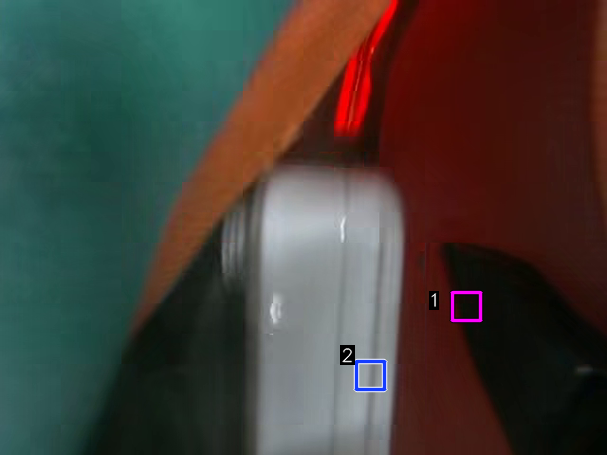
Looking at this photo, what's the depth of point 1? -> approximately 8.2 cm
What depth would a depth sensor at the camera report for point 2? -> approximately 8.7 cm
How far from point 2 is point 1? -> approximately 2.7 cm
